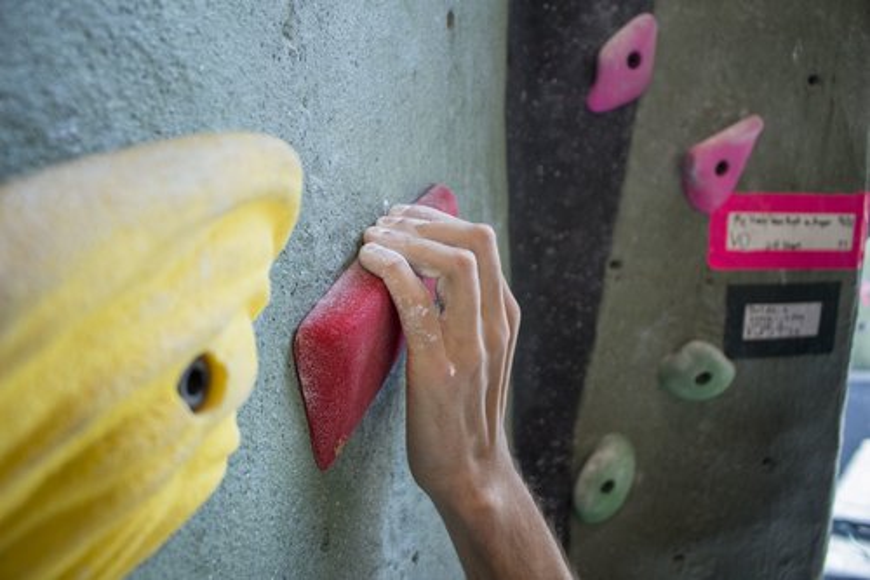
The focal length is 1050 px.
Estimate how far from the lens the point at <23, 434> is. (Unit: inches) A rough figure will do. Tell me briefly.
The point at <23, 434> is at a depth of 18 in.
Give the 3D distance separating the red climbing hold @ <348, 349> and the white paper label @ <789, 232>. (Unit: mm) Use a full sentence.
In the real scene, the red climbing hold @ <348, 349> and the white paper label @ <789, 232> are separated by 688 mm, point to point.
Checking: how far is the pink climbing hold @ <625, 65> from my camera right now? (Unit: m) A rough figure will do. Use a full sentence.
In camera coordinates, the pink climbing hold @ <625, 65> has a depth of 1.09 m.
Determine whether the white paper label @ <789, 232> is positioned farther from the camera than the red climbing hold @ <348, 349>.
Yep
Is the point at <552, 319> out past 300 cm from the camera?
Nope
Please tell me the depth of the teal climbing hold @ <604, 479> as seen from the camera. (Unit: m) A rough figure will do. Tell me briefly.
The teal climbing hold @ <604, 479> sits 1.21 m from the camera.
